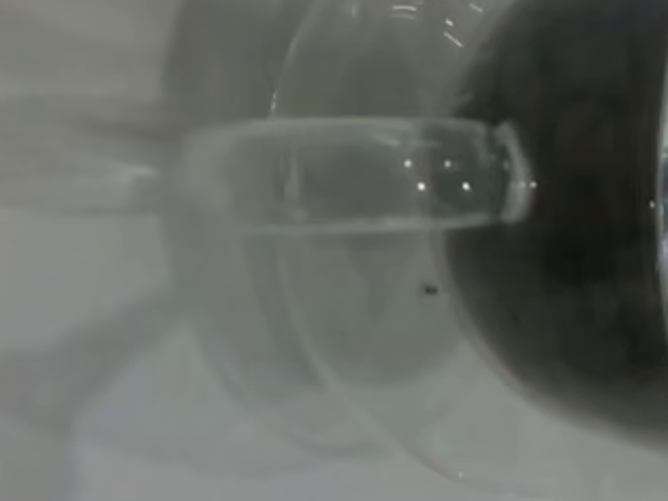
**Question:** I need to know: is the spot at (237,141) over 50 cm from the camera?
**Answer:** No.

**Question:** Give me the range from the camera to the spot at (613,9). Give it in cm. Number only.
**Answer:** 16.7

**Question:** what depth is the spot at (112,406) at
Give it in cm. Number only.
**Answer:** 19.8

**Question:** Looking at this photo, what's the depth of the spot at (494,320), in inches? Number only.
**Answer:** 7.4

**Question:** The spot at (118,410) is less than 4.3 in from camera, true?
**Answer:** No.

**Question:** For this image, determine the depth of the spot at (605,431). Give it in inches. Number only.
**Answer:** 7.2

